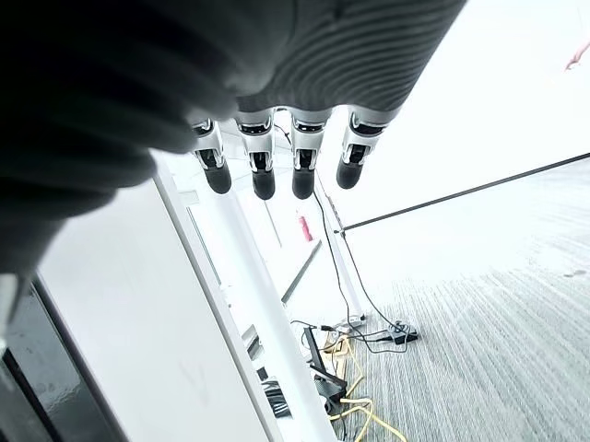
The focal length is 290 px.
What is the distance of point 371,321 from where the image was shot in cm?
109.4

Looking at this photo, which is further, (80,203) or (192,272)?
(192,272)

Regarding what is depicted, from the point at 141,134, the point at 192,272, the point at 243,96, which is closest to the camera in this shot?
the point at 141,134

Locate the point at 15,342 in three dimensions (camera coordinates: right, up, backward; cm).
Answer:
(-9.4, -3.8, -10.2)

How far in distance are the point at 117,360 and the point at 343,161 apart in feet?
0.481

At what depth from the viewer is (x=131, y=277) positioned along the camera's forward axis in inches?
6.14

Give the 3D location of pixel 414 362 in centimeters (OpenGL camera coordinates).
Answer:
(38.2, -36.4, -83.9)

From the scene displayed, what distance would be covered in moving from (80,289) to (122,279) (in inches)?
0.88

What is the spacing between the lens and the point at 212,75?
0.182 ft

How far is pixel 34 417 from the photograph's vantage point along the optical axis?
9.8 centimetres

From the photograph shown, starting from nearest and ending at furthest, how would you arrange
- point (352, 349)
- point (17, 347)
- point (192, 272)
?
point (17, 347) < point (192, 272) < point (352, 349)

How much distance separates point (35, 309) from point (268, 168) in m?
0.113

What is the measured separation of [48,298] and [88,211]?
0.080 m

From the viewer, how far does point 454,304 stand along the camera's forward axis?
1.037 m

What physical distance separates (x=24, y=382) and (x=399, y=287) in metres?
1.331

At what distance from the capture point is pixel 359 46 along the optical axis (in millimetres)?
62

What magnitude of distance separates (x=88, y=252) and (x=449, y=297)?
1207mm

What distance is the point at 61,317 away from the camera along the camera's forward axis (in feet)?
0.389

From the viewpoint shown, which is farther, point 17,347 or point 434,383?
point 434,383

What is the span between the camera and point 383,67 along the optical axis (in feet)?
0.226

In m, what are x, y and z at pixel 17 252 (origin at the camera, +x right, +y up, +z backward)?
(-0.056, -0.004, -0.062)

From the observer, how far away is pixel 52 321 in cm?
11.3
